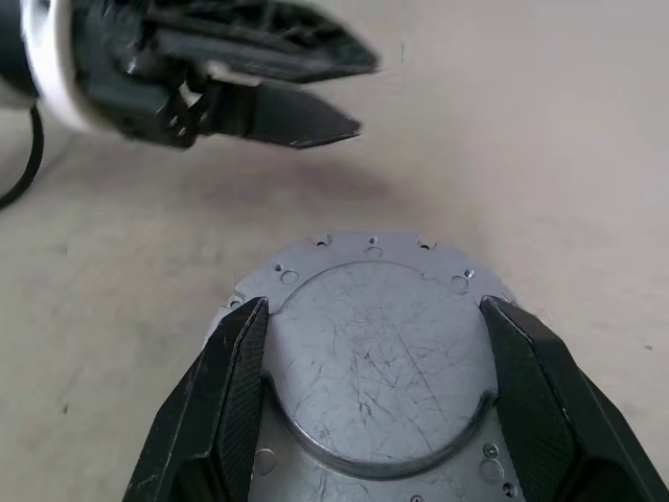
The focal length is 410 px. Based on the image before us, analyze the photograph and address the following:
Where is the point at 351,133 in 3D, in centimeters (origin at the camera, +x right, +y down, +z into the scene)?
(0.9, -4.6, 16.6)

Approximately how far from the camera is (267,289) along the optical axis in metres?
0.113

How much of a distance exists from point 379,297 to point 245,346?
38 mm

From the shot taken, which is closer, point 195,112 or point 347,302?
point 347,302

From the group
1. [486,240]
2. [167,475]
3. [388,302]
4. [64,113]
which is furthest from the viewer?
[486,240]

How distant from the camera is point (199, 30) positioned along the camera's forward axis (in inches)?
4.53

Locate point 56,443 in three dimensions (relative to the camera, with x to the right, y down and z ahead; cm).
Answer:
(-8.0, 5.8, 12.1)

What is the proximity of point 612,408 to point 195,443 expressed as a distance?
0.221ft

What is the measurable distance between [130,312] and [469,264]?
11.9 cm

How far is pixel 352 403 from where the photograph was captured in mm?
88

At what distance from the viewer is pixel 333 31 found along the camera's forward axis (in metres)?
0.121

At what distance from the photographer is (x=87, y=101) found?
0.131 m

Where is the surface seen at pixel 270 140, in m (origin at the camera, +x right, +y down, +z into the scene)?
(-0.023, -0.042, 0.164)

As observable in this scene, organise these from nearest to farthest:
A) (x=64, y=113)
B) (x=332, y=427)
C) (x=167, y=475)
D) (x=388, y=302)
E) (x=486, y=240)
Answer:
(x=167, y=475) < (x=332, y=427) < (x=388, y=302) < (x=64, y=113) < (x=486, y=240)

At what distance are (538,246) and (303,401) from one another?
0.396 feet

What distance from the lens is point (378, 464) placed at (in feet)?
0.264

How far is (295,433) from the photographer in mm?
86

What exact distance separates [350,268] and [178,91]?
79 millimetres

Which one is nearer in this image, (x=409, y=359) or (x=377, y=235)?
(x=409, y=359)

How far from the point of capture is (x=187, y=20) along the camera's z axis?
0.114 m

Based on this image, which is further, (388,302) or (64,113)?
(64,113)

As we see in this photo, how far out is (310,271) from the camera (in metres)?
0.115

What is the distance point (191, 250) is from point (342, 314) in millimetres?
89
